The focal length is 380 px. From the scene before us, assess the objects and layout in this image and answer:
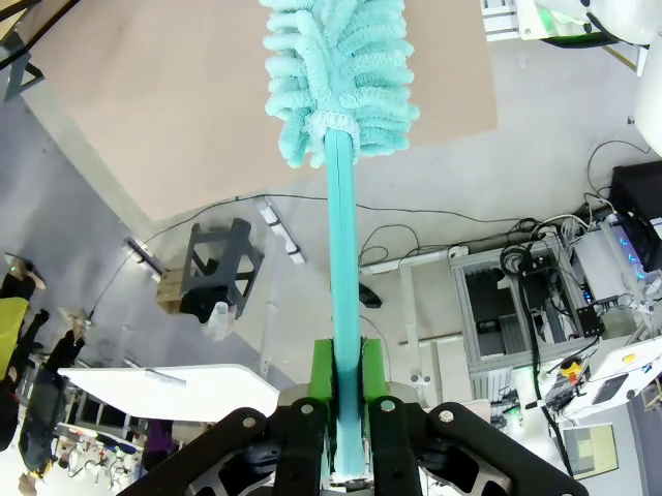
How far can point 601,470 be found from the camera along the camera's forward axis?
1513 mm

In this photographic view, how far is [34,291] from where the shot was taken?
8.712ft

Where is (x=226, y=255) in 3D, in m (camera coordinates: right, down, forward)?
(-0.534, 0.003, 1.762)

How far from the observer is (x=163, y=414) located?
5.539 feet

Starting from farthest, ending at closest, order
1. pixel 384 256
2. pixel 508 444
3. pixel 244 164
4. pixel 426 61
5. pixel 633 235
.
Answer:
pixel 384 256 → pixel 633 235 → pixel 244 164 → pixel 426 61 → pixel 508 444

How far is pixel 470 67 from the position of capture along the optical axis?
416 millimetres

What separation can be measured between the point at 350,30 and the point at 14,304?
3.364 m

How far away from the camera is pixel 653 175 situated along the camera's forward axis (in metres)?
1.339

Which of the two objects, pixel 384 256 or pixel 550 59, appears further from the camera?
pixel 384 256

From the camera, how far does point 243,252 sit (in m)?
1.875

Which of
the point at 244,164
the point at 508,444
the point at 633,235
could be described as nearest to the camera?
the point at 508,444

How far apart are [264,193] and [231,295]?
50.1 cm

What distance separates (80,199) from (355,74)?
2250mm

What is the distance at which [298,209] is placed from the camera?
1820 mm

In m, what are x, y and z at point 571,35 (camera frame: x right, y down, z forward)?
(0.370, -0.346, 0.435)

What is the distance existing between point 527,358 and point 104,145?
1.588 m

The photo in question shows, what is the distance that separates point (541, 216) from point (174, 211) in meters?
1.732

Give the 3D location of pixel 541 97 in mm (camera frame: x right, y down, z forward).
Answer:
(812, -625, 1247)

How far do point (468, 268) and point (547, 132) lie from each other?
77.6 centimetres

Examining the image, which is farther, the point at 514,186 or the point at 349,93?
the point at 514,186

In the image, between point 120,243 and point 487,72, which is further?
point 120,243

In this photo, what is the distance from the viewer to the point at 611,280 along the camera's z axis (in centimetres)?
152.1

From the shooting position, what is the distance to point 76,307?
276.9 cm
